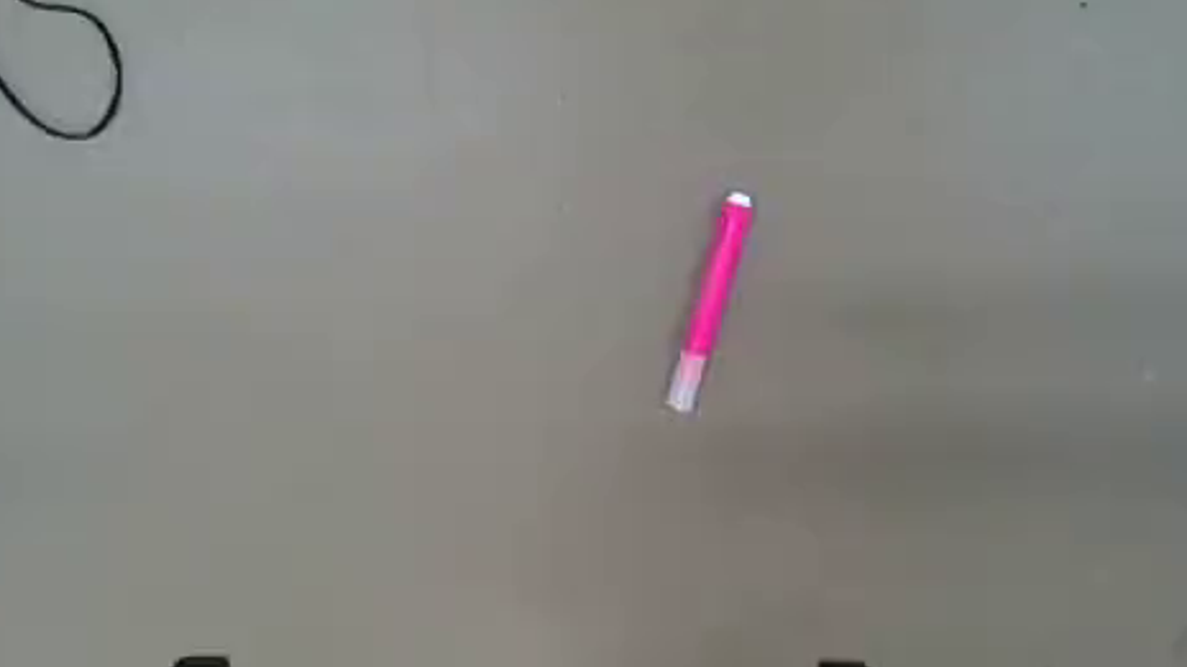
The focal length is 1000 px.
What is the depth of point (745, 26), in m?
0.57
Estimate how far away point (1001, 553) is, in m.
0.62
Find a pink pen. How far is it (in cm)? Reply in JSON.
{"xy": [707, 302], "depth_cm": 58.6}
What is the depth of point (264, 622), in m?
0.64
